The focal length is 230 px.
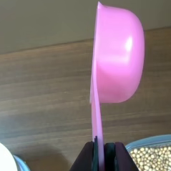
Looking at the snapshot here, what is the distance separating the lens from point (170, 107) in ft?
1.610

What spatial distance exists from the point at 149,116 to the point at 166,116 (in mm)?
34

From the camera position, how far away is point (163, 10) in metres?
0.529

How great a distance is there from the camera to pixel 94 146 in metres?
0.087

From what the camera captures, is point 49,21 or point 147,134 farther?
point 49,21

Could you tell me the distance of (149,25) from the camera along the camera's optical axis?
573 millimetres

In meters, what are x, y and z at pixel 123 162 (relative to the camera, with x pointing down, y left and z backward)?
(0.024, -0.012, -0.074)

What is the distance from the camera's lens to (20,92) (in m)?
0.570

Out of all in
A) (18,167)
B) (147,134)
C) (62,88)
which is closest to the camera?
(18,167)

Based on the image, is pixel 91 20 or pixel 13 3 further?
pixel 91 20

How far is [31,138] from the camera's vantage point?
516mm

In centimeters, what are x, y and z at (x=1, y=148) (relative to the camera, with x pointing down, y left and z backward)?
(10.5, 13.9, -41.0)

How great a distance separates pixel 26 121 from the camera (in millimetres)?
535

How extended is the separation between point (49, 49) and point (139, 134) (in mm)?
313

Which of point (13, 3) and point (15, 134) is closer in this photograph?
point (13, 3)

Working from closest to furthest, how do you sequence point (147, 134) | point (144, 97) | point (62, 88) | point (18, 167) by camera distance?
1. point (18, 167)
2. point (147, 134)
3. point (144, 97)
4. point (62, 88)

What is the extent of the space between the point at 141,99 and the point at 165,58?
0.406ft

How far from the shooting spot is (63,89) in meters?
0.554

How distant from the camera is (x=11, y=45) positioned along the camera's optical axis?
0.605 meters

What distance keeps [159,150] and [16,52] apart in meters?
0.431

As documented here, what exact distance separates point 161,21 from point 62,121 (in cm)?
34.2

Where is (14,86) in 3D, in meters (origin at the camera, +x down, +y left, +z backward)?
(0.002, 0.171, -0.580)

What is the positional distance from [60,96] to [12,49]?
0.636 feet
